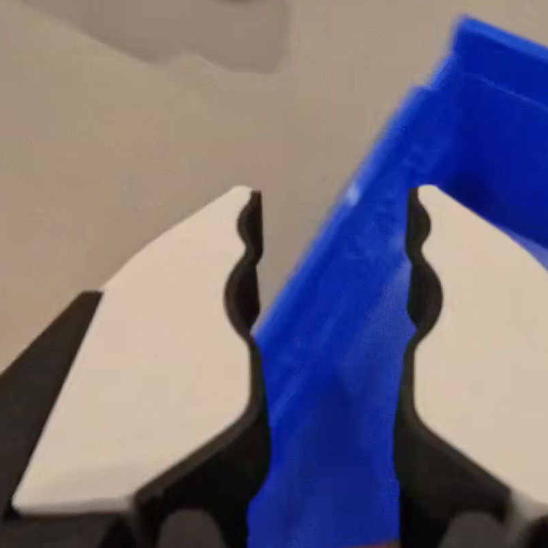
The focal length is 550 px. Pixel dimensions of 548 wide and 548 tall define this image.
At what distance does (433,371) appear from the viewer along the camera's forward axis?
0.077m

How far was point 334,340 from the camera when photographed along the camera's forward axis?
25.1 centimetres

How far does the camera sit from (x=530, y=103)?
209 mm

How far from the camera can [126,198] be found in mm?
331

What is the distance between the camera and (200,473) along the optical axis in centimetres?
7.0

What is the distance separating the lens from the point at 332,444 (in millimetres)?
270

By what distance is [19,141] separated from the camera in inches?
14.03

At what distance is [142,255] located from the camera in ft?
0.345
